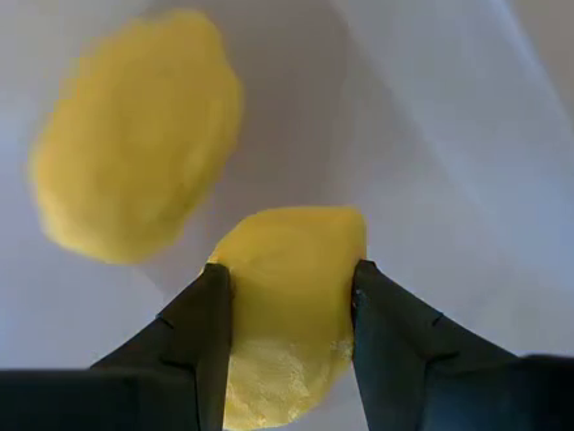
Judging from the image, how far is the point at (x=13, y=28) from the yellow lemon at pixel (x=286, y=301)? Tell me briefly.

~11 centimetres

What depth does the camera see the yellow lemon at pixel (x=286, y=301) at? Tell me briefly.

Somewhere near 9 centimetres.

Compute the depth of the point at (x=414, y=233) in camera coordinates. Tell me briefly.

Around 17 centimetres.

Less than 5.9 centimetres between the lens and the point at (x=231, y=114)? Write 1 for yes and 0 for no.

0

